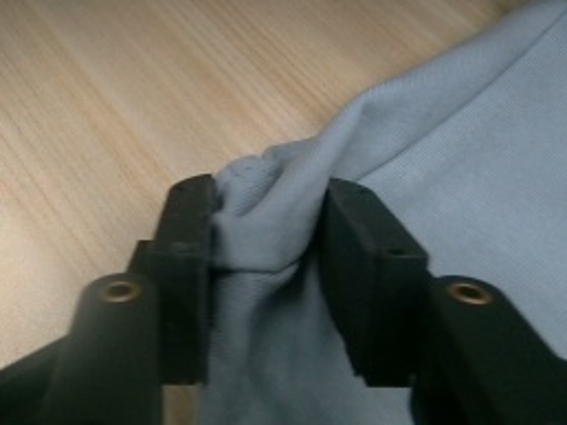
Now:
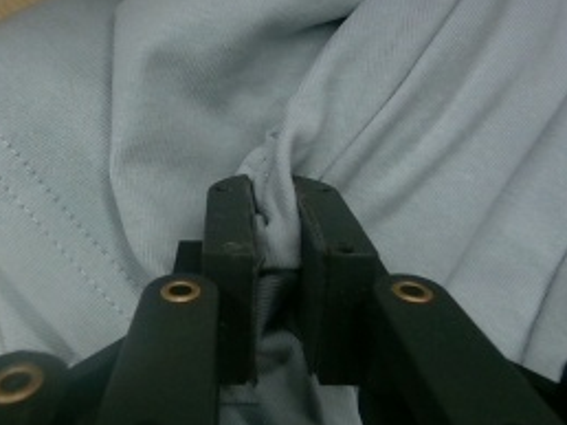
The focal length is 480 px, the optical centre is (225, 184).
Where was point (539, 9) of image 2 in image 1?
out of view
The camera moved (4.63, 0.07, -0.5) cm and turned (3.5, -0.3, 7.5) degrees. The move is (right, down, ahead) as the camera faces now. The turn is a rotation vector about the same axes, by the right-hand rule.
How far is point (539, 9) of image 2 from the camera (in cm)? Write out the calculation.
Same point in image 1: out of view, so can't triangulate
Depth by eye ≈ 15.9 cm
